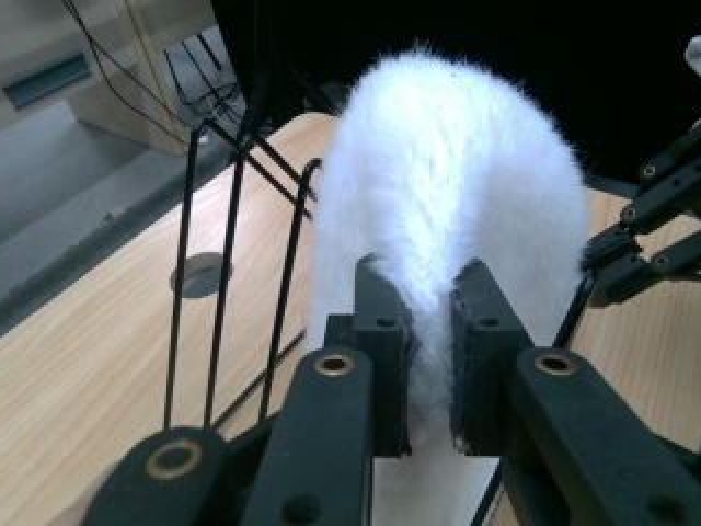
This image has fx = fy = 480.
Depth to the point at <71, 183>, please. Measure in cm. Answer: Close to 146.3 centimetres.
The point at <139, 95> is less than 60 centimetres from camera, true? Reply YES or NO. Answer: NO
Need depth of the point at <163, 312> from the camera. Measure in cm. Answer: Roughly 35.2 centimetres.
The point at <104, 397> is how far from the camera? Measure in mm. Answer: Looks like 307 millimetres.
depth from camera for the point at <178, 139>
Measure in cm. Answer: It's 146.7 centimetres away.
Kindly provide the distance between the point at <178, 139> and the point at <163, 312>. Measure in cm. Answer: About 125.1 centimetres.
